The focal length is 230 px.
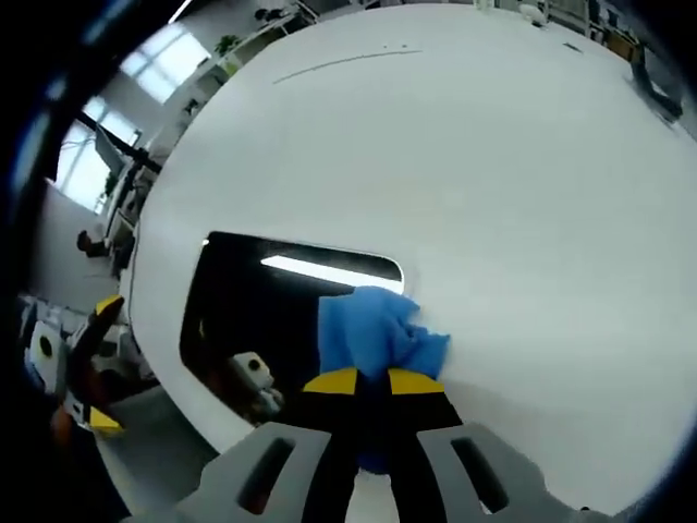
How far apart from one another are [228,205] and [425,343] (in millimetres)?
258

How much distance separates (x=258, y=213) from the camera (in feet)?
0.691

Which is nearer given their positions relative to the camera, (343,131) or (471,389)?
(471,389)

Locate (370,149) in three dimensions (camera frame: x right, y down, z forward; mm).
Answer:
(7, -105, 188)

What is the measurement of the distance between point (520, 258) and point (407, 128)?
0.493ft

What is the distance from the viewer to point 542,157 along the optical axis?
13.5 centimetres

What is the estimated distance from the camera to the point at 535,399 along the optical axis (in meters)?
0.096

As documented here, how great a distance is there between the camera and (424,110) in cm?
18.5

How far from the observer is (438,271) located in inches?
5.57

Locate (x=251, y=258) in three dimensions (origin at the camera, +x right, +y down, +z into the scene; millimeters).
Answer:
(-100, -7, 189)

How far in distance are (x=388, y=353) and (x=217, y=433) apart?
0.221 meters

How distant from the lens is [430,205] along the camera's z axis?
0.510 feet

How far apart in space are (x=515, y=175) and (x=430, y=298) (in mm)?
118

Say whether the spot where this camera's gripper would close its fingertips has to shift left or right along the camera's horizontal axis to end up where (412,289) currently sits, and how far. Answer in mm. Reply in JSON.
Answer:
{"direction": "right", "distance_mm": 20}

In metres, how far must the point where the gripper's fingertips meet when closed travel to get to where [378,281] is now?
0.049

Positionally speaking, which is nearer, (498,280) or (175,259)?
(498,280)

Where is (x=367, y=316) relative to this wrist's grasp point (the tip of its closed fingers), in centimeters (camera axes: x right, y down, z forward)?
(-0.9, -3.0, -1.5)

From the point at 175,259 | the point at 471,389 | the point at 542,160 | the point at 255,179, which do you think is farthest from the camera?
the point at 175,259

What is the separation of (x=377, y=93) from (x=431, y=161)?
136 mm

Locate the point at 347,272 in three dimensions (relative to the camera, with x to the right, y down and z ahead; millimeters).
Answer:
(-10, 4, 154)

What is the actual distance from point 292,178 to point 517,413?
27.1cm

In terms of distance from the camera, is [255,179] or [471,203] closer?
[471,203]

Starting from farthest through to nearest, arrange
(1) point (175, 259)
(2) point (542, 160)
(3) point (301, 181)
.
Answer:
(1) point (175, 259), (3) point (301, 181), (2) point (542, 160)

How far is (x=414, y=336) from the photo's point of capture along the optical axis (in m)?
0.113

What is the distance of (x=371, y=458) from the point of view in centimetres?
8.5

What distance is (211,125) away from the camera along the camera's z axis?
38.4 cm

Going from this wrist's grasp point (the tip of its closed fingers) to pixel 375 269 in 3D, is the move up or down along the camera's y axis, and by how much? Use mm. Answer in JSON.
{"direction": "up", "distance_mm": 53}
